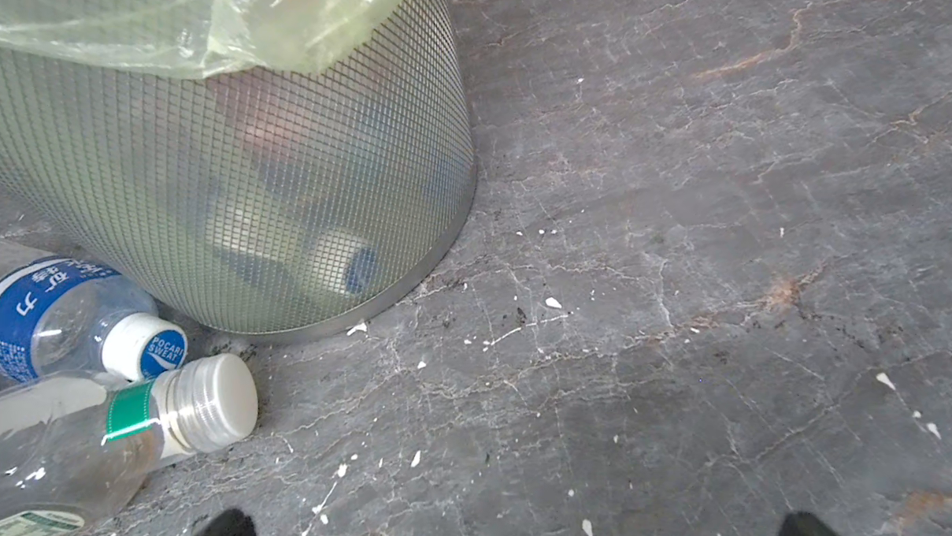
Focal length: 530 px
Q1. Counting pixel rows from the top of the image, which of the green-banded bottle @ (1, 462) or the blue-labelled bottle @ (41, 310) has the lower row index? Format: JSON
A1. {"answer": "the blue-labelled bottle"}

Q2. Which side should I shove the blue-labelled bottle @ (41, 310) from, right or left, so it slides out of the frame across the closer side edge? Format: JSON
A2. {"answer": "right"}

Q3. If the image were mistakenly rotated a full 360 degrees, which side of centre would the blue-labelled bottle @ (41, 310) land on, left or right? Format: JSON
A3. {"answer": "left"}

Q4. Is 'go left' good advice for getting the gripper to the green-banded bottle @ (1, 462), judging by the camera view? Format: JSON
A4. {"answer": "yes"}

